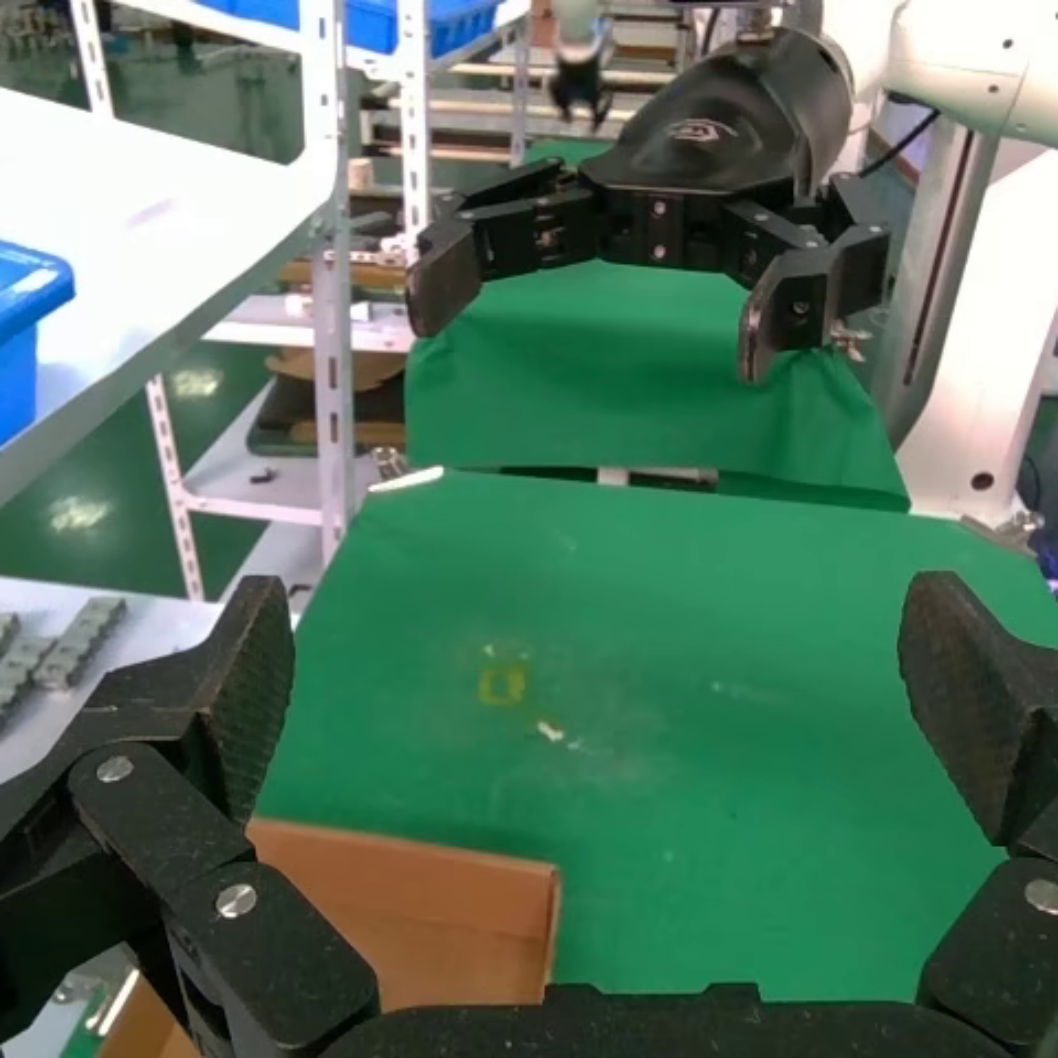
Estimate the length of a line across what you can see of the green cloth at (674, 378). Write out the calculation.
Physical span ≈ 63.5 cm
Edge pixels: (412, 354), (867, 397)
Span in pixels = √((867 − 412)² + (397 − 354)²) = 457 px
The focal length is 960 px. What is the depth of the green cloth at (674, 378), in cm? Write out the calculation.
Distance from the camera = focal length × physical span / span in pixels = 960 × 63.5 / 457 = 133.4 cm
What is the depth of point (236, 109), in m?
4.145
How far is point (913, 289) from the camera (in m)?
1.863
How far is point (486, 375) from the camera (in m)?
1.356
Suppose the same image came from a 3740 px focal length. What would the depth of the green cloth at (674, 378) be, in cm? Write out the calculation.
Distance from the camera = focal length × physical span / span in pixels = 3740 × 63.5 / 457 = 519.7 cm
